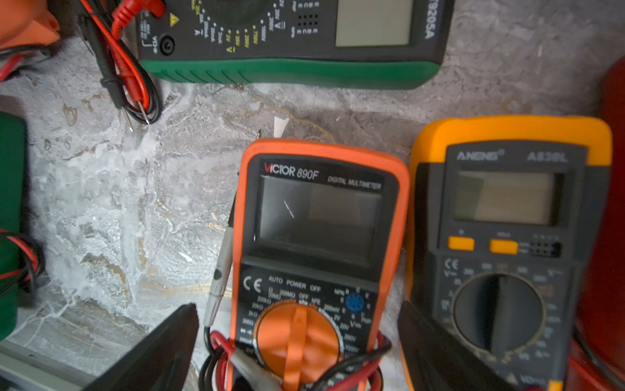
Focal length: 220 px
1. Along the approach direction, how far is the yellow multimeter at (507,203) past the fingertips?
24 mm
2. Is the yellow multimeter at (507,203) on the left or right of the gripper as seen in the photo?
Right
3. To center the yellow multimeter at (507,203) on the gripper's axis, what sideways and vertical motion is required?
Right by 92 mm and up by 41 mm
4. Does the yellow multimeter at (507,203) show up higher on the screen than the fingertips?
Yes
